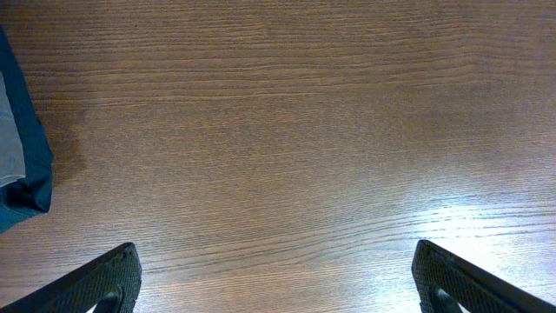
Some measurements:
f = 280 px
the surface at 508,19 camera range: 0.261 m
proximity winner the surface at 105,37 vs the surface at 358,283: the surface at 105,37
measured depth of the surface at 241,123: 0.256 m
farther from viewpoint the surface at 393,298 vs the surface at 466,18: the surface at 393,298
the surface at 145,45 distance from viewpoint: 0.236 m
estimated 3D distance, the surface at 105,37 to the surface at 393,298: 0.380 m
